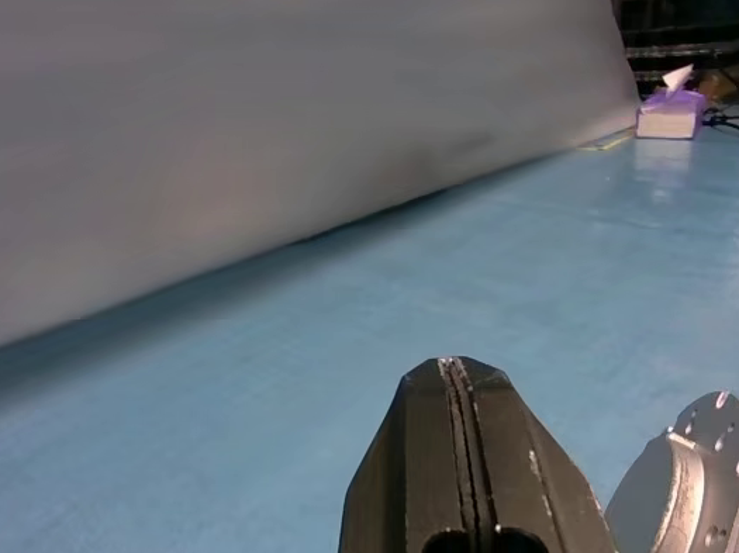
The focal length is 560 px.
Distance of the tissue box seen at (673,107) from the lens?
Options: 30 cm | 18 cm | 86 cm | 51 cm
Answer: 86 cm
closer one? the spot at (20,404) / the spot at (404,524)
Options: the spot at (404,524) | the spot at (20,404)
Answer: the spot at (404,524)
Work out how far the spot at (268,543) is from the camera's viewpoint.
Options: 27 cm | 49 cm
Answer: 27 cm
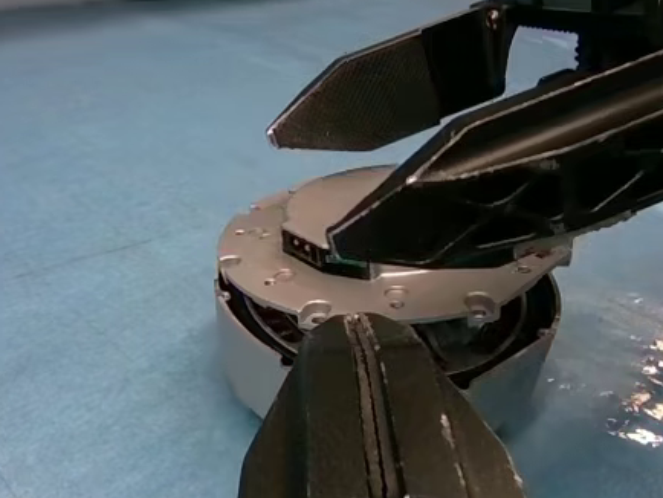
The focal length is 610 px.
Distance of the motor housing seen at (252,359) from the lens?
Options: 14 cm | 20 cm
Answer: 14 cm
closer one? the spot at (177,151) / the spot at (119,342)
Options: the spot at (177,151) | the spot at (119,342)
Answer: the spot at (119,342)
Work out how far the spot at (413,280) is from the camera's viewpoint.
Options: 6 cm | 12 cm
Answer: 12 cm
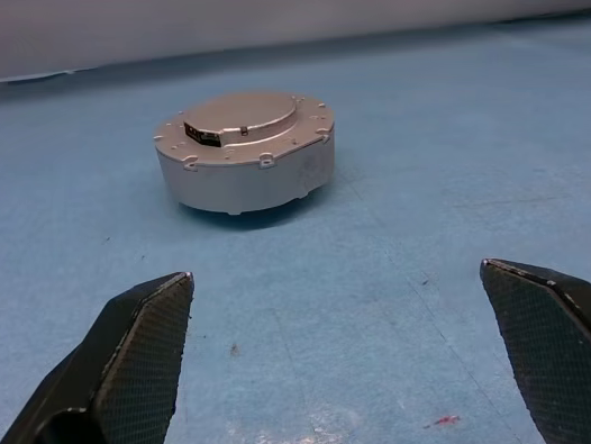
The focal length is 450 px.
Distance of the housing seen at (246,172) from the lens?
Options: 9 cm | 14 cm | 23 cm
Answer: 23 cm
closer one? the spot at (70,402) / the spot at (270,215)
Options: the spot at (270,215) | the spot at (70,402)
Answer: the spot at (70,402)
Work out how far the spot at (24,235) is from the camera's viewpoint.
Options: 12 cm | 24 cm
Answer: 24 cm
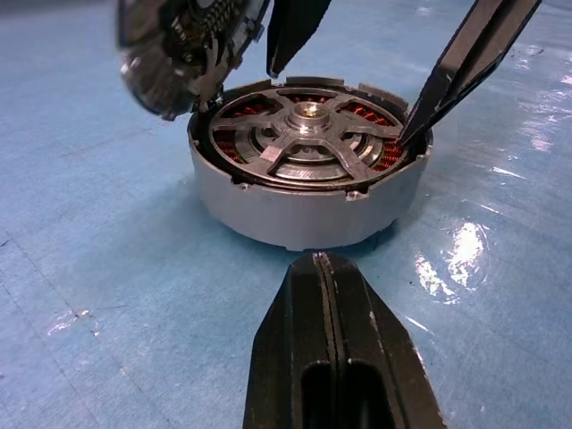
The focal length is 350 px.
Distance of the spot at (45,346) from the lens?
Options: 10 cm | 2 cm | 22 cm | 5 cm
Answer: 10 cm
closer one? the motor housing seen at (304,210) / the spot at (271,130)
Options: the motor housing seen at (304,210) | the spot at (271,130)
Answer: the motor housing seen at (304,210)
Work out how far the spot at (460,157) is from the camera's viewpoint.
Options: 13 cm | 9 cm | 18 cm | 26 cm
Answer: 18 cm
